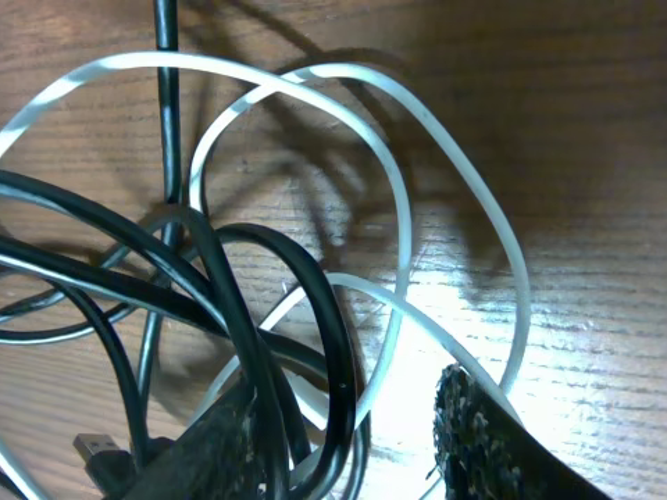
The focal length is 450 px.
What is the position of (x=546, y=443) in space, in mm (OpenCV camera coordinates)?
(59, 54, 123)

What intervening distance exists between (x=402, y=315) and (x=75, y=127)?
11.0 centimetres

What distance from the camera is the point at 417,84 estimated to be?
3.98 inches

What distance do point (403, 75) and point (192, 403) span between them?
13.0cm

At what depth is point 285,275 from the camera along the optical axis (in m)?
0.131

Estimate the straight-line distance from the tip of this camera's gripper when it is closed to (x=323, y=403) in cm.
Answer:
4.0

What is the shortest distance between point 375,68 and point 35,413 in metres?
0.199

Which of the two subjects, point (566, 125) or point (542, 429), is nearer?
point (566, 125)

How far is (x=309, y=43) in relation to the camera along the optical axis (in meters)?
0.105

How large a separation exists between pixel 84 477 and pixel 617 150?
0.234m

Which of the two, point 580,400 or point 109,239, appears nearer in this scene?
point 580,400

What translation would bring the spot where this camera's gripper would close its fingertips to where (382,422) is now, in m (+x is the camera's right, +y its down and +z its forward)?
(0.013, 0.019, 0.043)

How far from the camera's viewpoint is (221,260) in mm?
89

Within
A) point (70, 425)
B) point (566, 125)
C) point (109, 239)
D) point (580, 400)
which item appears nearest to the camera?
point (566, 125)

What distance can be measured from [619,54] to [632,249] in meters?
0.042

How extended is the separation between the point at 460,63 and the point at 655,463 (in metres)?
0.113

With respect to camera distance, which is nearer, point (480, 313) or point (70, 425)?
point (480, 313)

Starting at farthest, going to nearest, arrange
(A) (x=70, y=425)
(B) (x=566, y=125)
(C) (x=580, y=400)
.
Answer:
(A) (x=70, y=425)
(C) (x=580, y=400)
(B) (x=566, y=125)

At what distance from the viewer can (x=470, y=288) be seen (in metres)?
0.114

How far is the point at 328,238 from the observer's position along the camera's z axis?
12.1 cm

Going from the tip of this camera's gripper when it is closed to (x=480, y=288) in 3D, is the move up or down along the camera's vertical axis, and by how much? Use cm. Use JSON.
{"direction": "up", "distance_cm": 2.5}

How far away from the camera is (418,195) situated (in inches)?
4.32

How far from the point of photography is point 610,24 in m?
0.086

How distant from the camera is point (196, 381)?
157 mm

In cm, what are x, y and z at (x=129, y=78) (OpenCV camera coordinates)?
(-5.6, -4.7, 12.4)

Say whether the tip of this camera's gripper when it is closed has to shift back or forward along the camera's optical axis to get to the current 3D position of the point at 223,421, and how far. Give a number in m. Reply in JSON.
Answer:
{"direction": "back", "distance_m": 0.018}

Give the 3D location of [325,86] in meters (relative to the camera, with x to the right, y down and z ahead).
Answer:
(-0.002, -0.039, 0.108)
